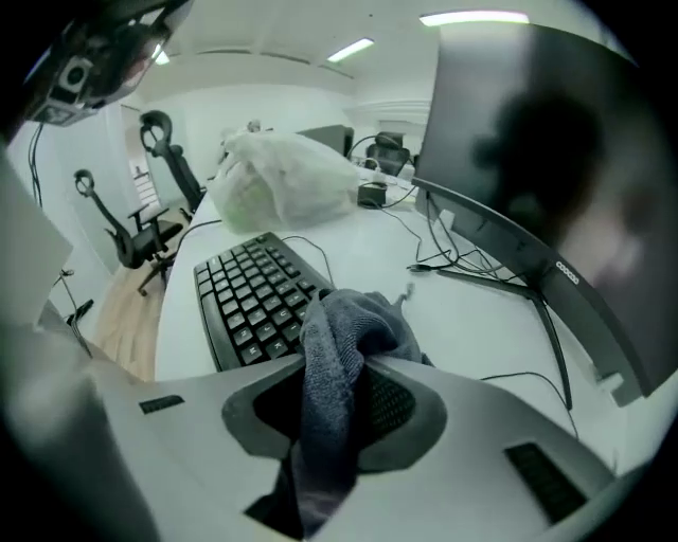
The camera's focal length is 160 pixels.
Which sits further from the lens, the cloth or point (436, 203)? Answer in a sentence.
Answer: Point (436, 203) is the farther one.
What is the distance between the camera and the keyboard? (Unit: m) Round it. Tell me briefly.
Answer: Maybe 0.15 meters.
Between point (246, 155) and point (324, 217), which is further from where the shot was taken? Answer in a sentence.
Answer: Point (324, 217) is the farther one.
